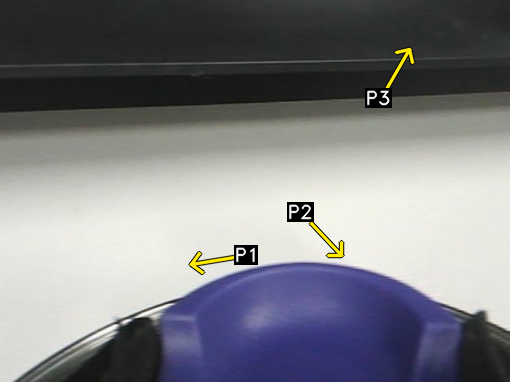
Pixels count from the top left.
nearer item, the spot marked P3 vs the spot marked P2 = spot marked P3
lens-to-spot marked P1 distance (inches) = 16.4
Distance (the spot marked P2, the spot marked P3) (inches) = 6.5
